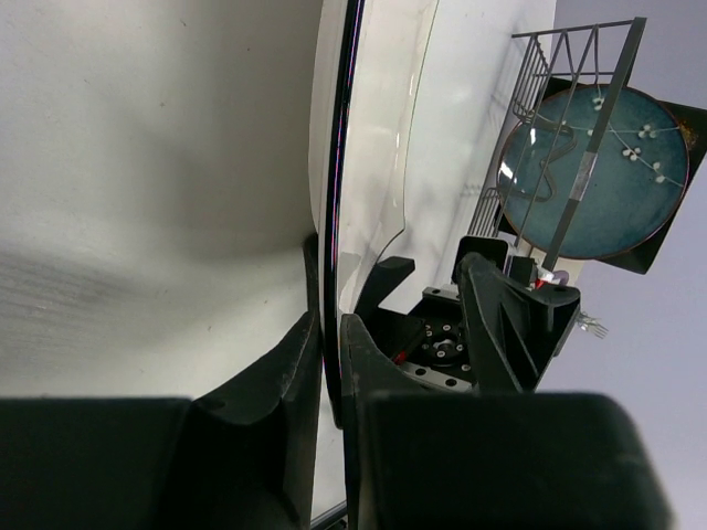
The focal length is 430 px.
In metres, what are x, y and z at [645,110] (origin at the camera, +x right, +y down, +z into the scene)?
(0.342, -0.186, 0.491)

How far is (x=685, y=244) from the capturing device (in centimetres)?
73.9

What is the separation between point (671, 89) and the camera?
65.6cm

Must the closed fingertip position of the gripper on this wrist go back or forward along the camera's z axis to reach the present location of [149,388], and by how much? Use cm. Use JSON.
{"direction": "forward", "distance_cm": 3.0}

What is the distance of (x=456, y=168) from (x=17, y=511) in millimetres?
450

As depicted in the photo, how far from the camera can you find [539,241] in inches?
21.32

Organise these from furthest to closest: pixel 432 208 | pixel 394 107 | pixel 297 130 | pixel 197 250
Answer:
1. pixel 432 208
2. pixel 394 107
3. pixel 297 130
4. pixel 197 250

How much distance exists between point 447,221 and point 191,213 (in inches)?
14.23

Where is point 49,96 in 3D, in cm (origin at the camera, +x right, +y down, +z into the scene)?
(-7.8, -4.6, 11.1)

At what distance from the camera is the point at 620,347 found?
2.403 ft

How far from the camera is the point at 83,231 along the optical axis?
131 millimetres

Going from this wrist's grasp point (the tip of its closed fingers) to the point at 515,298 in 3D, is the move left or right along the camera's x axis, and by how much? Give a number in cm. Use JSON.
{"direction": "right", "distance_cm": 9.0}

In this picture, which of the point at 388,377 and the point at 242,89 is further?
the point at 242,89

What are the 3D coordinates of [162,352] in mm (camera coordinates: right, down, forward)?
(-77, 34, 179)

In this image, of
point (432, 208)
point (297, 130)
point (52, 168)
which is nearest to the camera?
point (52, 168)

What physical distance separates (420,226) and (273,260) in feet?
0.71

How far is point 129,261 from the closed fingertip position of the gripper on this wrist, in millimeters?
74

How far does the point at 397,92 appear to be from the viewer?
0.27 m

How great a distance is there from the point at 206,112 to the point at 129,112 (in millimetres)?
30

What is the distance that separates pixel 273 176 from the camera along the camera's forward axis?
0.20 m

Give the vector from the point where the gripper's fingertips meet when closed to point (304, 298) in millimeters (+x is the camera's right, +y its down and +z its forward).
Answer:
(-22, -1, 116)

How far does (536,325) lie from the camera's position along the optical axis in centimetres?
23.9

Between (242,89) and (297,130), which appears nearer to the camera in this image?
(242,89)

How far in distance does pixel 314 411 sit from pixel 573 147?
51.5 cm

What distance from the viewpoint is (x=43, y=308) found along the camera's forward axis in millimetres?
129

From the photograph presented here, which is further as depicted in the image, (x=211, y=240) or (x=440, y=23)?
(x=440, y=23)
